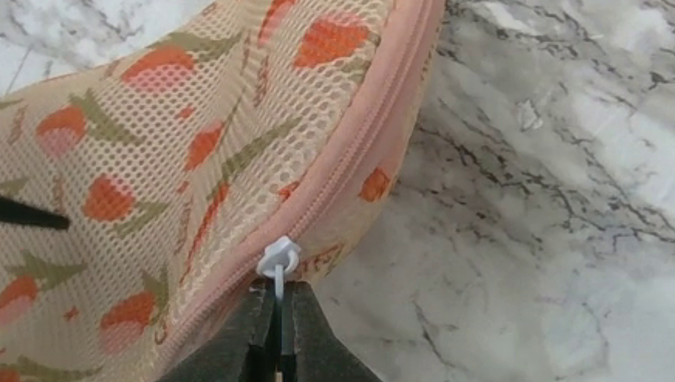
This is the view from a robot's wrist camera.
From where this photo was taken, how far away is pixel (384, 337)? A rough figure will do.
approximately 26 cm
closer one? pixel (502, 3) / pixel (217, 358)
pixel (217, 358)
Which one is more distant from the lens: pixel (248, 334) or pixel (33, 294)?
pixel (33, 294)
